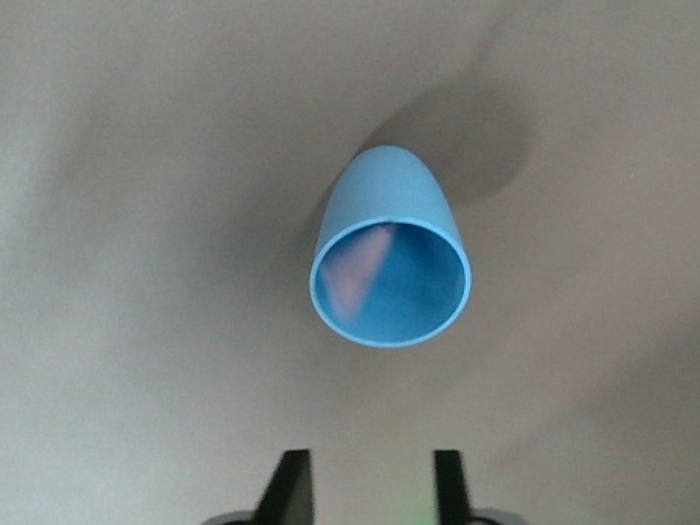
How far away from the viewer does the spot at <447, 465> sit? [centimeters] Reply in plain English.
The photo places the spot at <447, 465> at a depth of 15.1 centimeters.

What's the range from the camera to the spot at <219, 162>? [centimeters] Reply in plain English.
In this image, the depth of the spot at <219, 162> is roughly 36.0 centimeters.

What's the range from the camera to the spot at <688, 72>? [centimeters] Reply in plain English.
From the lens, the spot at <688, 72> is about 31.9 centimeters away.

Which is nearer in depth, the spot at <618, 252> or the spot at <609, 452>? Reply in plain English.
Looking at the spot at <618, 252> and the spot at <609, 452>, the camera sits closer to the spot at <618, 252>.

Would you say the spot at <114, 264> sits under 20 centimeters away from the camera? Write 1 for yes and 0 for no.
0

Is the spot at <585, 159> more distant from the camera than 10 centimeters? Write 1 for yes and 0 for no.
1

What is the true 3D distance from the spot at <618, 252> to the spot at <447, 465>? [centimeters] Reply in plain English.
The distance separating the spot at <618, 252> and the spot at <447, 465> is roughly 29.3 centimeters.

